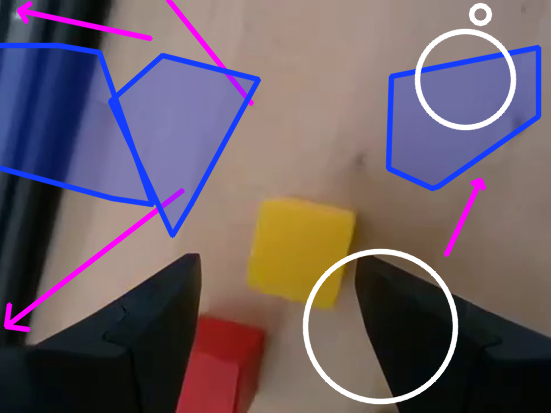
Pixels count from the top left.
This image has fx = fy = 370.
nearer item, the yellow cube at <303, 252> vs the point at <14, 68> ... the yellow cube at <303, 252>
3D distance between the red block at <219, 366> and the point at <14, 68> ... 0.147 m
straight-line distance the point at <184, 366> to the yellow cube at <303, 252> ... 0.046 m
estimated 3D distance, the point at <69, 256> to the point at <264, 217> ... 0.109 m
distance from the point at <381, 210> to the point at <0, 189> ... 0.159 m
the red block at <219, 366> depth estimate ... 0.123 m
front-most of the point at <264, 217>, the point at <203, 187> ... the point at <264, 217>
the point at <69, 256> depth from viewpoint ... 0.167 m
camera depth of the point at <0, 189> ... 0.153 m
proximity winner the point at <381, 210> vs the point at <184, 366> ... the point at <184, 366>
